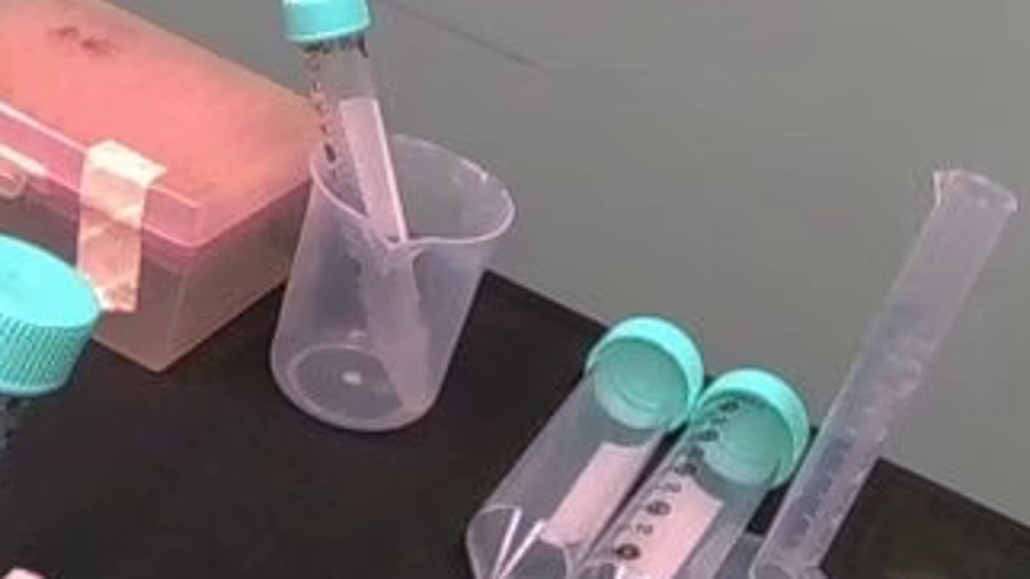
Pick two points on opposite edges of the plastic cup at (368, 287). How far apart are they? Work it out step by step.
Physical span ≈ 8.3 cm
Edge pixels: (315, 413), (430, 142)
Apparent span = sqrt((430 - 315)^2 + (413 - 142)^2) = 294 px
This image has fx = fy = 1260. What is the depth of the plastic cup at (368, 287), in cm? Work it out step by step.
Depth = focal length * physical span / apparent span = 1260 * 8.3 / 294 = 35.6 cm
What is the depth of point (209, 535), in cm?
30.3
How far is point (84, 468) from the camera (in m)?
0.31
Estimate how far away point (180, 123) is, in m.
0.36
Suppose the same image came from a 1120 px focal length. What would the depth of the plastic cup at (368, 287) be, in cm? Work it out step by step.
Depth = focal length * physical span / apparent span = 1120 * 8.3 / 294 = 31.6 cm
